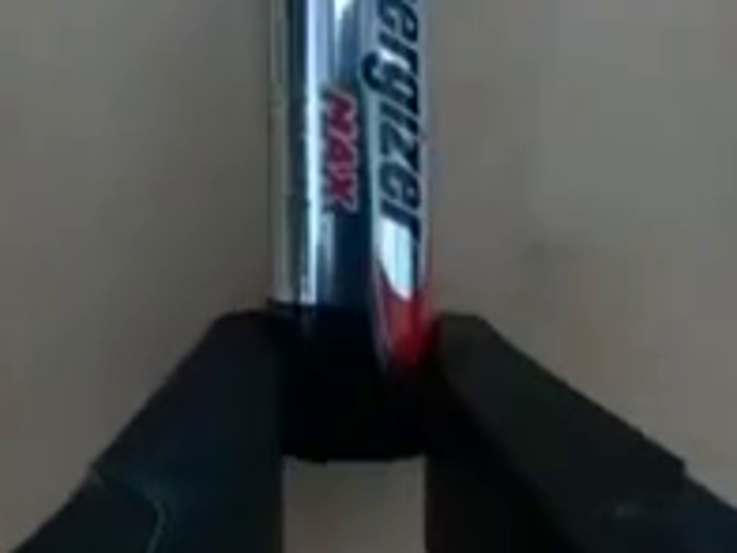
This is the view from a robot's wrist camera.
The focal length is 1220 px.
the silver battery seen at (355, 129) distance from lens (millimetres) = 90
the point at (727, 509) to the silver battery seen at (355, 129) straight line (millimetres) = 36
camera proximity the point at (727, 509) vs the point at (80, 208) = point at (727, 509)
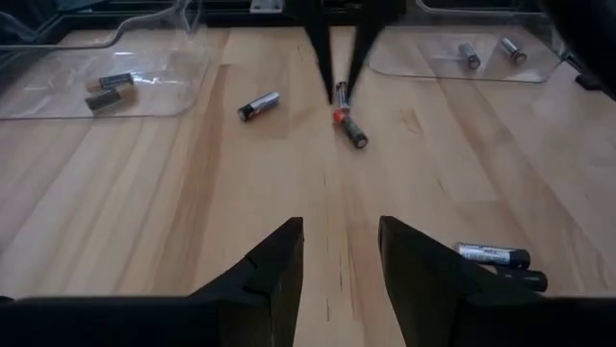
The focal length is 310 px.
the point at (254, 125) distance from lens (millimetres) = 326
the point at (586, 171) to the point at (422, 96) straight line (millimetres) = 172
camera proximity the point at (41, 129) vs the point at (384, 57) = point at (41, 129)
